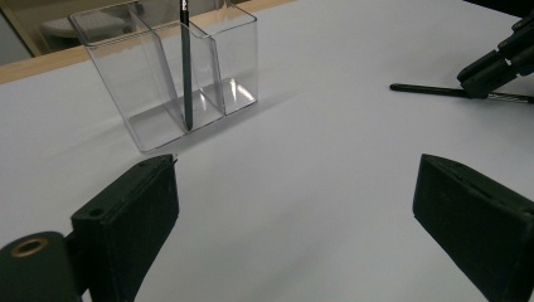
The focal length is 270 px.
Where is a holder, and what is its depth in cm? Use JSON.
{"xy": [134, 52], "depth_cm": 18.0}
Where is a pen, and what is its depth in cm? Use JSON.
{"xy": [184, 52], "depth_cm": 20.1}
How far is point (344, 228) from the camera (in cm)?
19.2
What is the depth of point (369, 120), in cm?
27.0
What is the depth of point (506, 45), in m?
0.264
